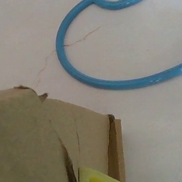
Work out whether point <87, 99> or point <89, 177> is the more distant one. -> Point <87, 99>.
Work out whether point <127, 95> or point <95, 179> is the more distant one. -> Point <127, 95>.
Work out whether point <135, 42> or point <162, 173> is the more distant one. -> Point <135, 42>.
